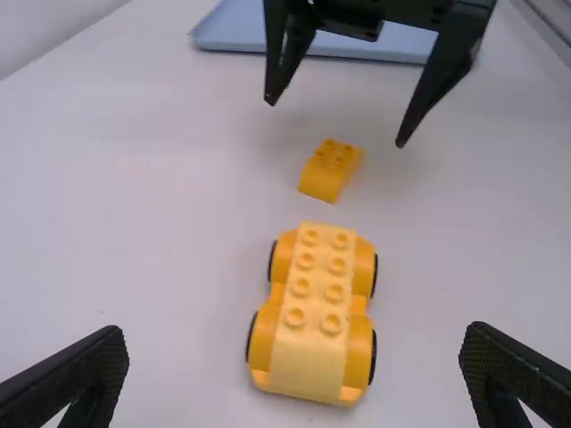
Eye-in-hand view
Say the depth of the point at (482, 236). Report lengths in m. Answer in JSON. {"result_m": 0.242}
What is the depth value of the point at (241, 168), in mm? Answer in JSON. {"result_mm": 292}
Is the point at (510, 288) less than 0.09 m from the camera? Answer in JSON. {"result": false}
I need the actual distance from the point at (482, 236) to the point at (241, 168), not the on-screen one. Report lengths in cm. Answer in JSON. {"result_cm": 19.1}
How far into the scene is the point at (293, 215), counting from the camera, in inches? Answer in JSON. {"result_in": 10.0}
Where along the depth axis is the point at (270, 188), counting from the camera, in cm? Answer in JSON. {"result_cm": 27.5}
